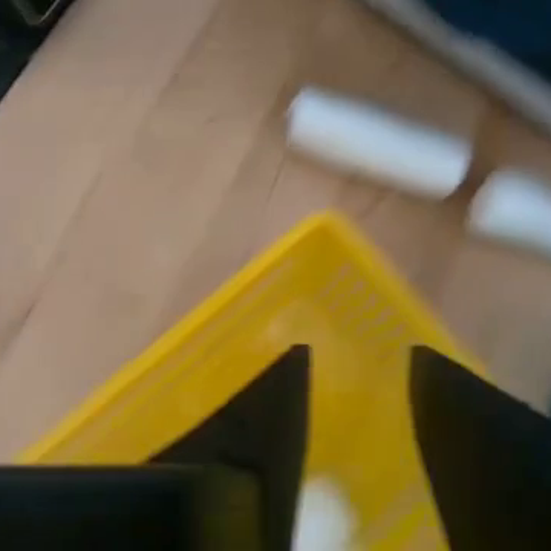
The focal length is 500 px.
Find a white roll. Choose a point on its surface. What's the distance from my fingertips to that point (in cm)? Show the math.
Where the fingertips would meet: pixel (368, 362), depth: about 10.9 cm
White roll: pixel (375, 144), depth: about 21.3 cm
Ahead = object depth - fingertip depth = 21.3 - 10.9 = 10.4 cm
Right of the fingertips: about 1.3 cm
Down from the fingertips: about -7.6 cm
Distance = sqrt(ahead^2 + right^2 + down^2) = sqrt(10.4^2 + 1.3^2 + (-7.6)^2) = 12.9 cm
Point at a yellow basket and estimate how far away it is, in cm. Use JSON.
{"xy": [317, 296], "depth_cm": 21.6}
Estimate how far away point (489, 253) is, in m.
0.23
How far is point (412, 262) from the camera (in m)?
0.23
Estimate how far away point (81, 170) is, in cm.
21.2
